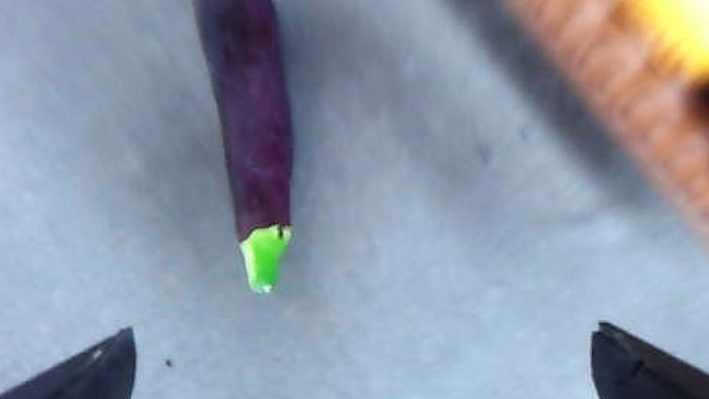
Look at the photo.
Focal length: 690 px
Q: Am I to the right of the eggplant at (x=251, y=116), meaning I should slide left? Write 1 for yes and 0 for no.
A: 1
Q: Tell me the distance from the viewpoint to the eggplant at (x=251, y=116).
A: 34.5 centimeters
